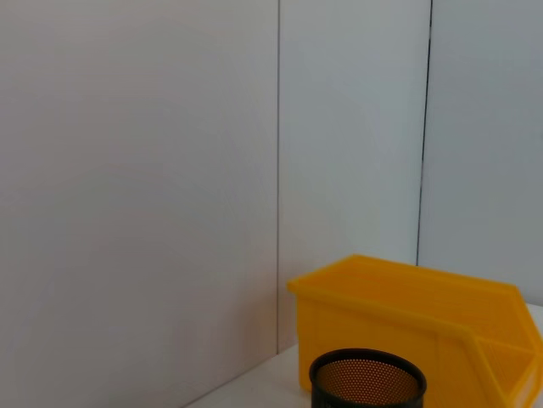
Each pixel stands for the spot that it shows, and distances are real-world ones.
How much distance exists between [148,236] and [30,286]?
4.25 inches

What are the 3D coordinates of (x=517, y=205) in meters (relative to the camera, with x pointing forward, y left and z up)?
(0.817, -0.392, 0.002)

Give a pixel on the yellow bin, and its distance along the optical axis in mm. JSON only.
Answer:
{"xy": [407, 324], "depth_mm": 447}

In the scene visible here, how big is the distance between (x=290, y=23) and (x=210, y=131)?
17.0cm

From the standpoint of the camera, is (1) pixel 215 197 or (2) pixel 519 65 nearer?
(1) pixel 215 197

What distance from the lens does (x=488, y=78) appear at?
32.10 inches

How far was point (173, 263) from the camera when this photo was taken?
48.4cm

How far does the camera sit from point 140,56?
42.9 cm

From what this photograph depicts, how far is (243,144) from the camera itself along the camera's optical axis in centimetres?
53.9

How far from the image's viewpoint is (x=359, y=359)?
0.413 m

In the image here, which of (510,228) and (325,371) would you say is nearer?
(325,371)

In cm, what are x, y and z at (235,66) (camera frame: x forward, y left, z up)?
(51.6, 3.1, 13.9)

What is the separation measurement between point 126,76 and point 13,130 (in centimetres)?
10.3

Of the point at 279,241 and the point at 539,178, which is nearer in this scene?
the point at 279,241

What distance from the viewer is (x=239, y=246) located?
0.553 m

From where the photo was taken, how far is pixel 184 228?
1.604 ft

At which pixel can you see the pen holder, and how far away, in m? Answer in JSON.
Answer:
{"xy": [366, 382], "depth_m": 0.411}

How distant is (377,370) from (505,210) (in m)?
0.525

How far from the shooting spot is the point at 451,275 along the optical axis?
21.81 inches
